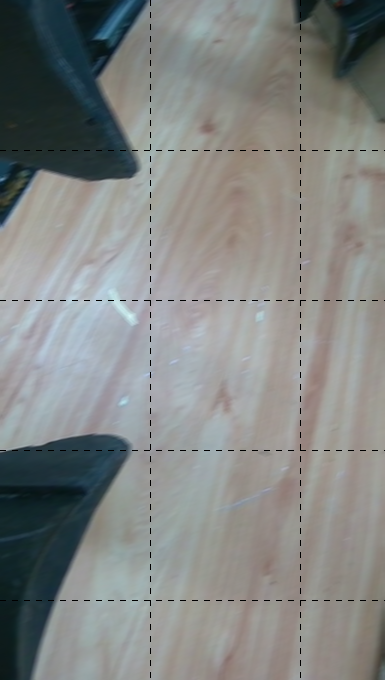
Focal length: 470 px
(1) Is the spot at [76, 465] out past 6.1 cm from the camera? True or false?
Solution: True.
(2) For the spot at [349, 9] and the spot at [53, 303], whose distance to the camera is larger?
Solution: The farther one is the spot at [349, 9].
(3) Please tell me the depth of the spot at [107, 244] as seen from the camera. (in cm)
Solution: I'd estimate 37.0 cm.
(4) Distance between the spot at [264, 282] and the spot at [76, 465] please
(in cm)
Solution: My estimate is 29.4 cm.
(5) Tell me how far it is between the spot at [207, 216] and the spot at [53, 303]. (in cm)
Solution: About 14.9 cm apart.
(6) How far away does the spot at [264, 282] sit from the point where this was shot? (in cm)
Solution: Its depth is about 38.5 cm.
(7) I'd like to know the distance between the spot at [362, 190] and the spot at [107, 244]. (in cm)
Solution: Somewhere around 24.9 cm.
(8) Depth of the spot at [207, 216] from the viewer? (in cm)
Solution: That's 40.0 cm.
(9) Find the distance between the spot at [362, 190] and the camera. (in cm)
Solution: The spot at [362, 190] sits about 44.6 cm away.
